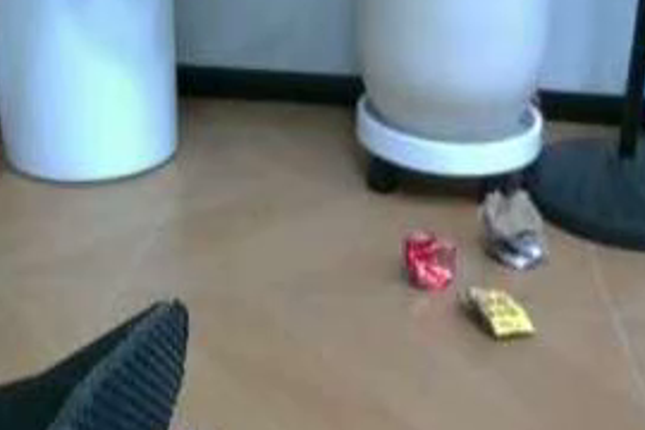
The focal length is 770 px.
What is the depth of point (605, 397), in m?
1.087
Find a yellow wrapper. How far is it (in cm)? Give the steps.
Location: (493, 306)
Endpoints: (473, 286), (521, 335)
Span in pixels = sqrt((521 - 473)^2 + (335 - 286)^2) = 69 px
Actual span ≈ 10.8 cm
Depth = focal length * actual span / span in pixels = 770 * 10.8 / 69 = 120.5 cm
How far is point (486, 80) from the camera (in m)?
1.460
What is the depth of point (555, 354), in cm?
116.5
